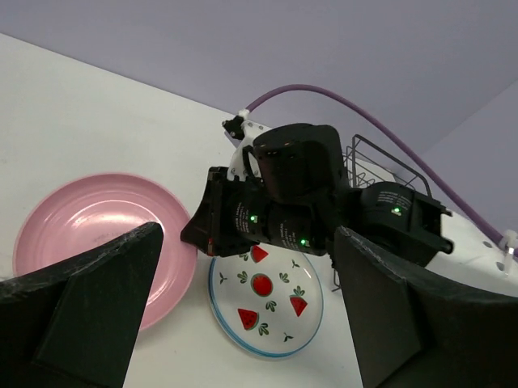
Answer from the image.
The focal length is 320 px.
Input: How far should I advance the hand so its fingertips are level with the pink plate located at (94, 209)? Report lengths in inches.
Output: 6.8 inches
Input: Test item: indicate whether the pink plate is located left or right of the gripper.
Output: left
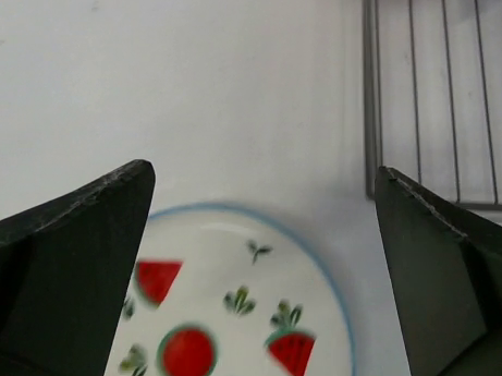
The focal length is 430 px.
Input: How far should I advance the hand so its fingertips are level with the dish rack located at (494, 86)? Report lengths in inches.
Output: 7.2 inches
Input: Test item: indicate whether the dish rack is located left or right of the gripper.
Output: right
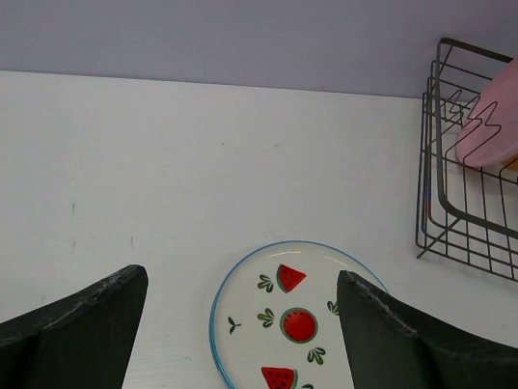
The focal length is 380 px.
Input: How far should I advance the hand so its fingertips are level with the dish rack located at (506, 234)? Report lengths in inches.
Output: 7.5 inches
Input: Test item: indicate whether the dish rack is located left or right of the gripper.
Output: right
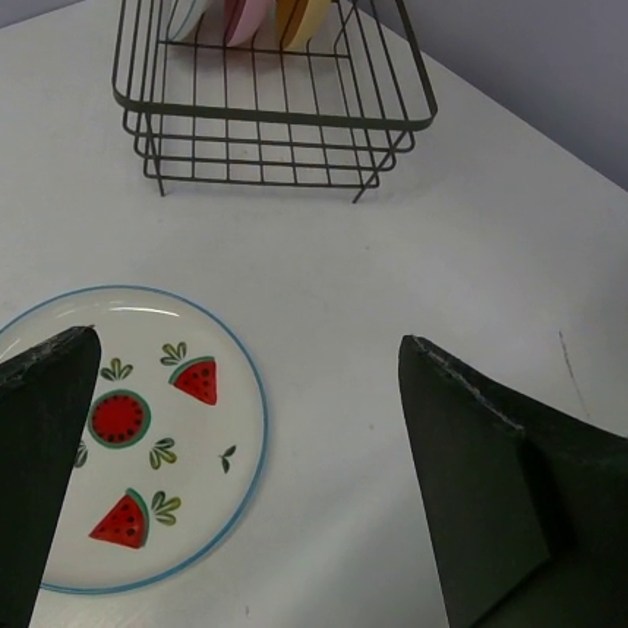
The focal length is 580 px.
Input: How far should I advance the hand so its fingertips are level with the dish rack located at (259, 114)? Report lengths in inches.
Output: 10.9 inches
